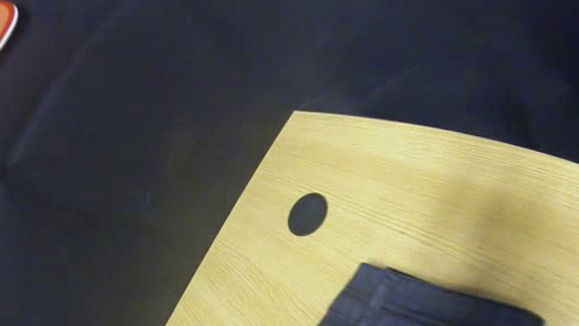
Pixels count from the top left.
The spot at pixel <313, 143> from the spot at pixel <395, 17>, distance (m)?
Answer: About 0.268 m
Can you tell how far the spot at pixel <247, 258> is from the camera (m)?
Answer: About 0.412 m
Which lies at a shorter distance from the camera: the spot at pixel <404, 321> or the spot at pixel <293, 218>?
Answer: The spot at pixel <404, 321>
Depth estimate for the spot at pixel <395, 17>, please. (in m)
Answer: About 0.485 m
